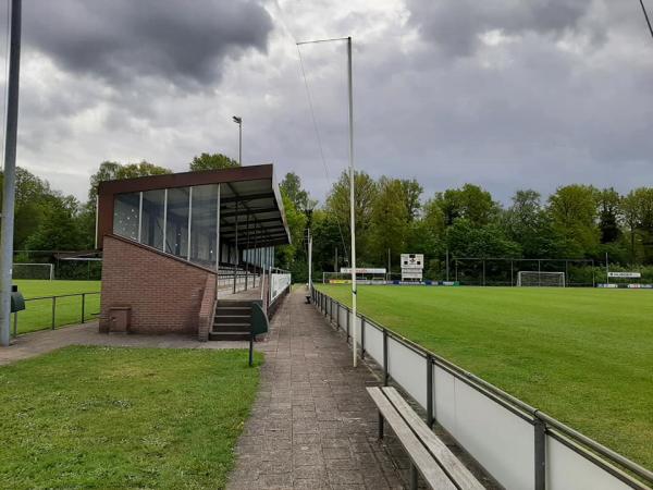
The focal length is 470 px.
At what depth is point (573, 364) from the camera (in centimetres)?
1004

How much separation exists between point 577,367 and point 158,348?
9016 mm

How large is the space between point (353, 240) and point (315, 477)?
5683 mm

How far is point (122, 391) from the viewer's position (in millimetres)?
7051

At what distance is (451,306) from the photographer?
25516 mm

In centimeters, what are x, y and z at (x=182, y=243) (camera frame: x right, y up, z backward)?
(-430, 5, -1415)

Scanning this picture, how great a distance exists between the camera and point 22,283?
4328 cm

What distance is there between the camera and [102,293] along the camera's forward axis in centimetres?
1312

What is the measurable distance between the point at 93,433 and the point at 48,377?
339cm

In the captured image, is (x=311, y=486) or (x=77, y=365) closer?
(x=311, y=486)

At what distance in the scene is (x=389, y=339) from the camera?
734cm

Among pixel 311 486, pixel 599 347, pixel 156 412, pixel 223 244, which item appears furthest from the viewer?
pixel 223 244

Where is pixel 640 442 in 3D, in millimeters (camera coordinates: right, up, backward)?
(3598, -2264, -5434)

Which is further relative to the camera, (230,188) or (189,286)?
(230,188)

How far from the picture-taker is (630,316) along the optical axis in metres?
20.9

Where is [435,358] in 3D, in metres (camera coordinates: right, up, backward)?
(1.16, -1.21, -5.04)

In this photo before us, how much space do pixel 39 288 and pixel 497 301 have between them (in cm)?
3377

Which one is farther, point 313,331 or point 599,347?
point 313,331

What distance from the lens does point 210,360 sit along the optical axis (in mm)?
9492

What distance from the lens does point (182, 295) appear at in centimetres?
1315

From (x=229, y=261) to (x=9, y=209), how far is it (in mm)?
19169

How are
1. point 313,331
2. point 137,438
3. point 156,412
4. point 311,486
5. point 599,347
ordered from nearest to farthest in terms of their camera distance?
1. point 311,486
2. point 137,438
3. point 156,412
4. point 599,347
5. point 313,331

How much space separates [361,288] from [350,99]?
46.3 metres
